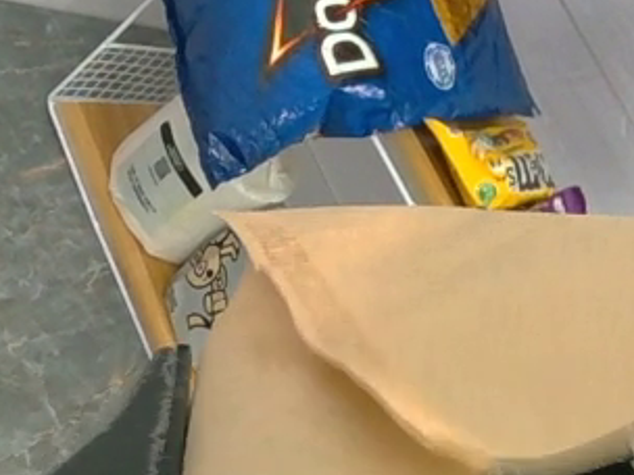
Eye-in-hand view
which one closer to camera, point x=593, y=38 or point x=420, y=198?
Point x=420, y=198

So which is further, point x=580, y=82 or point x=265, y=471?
Point x=580, y=82

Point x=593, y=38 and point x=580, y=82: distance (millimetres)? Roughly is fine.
31 millimeters

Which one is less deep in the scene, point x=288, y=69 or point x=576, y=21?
Point x=288, y=69

